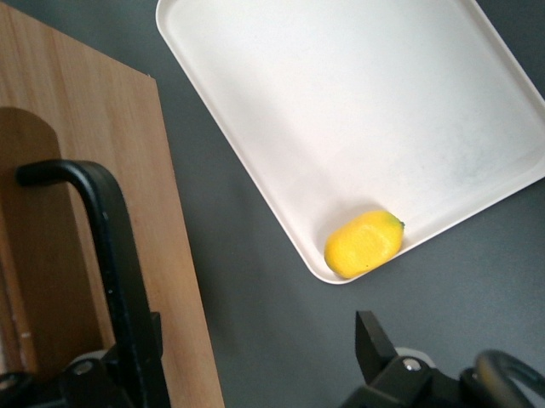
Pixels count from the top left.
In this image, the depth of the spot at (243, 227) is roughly 38.5 cm.
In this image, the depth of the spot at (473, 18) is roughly 30.1 cm.
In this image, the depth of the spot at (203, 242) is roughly 40.0 cm.
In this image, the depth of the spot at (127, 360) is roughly 10.8 cm.
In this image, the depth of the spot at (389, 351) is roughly 10.6 cm.
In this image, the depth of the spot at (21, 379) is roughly 9.5 cm.
